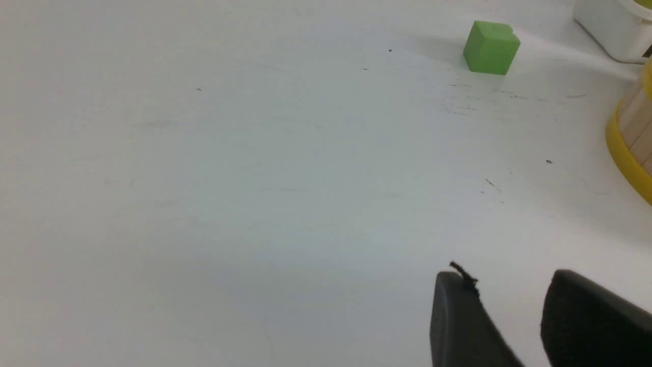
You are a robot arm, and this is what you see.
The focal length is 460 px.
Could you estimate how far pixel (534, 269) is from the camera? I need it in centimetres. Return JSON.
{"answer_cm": 28.4}

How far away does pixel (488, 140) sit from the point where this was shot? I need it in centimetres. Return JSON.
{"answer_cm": 37.3}

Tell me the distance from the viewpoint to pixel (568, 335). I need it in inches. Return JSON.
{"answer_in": 4.1}

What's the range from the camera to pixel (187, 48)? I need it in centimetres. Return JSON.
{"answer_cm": 41.7}

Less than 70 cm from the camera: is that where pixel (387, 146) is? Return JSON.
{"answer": true}

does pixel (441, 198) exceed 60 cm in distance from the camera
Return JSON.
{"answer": false}

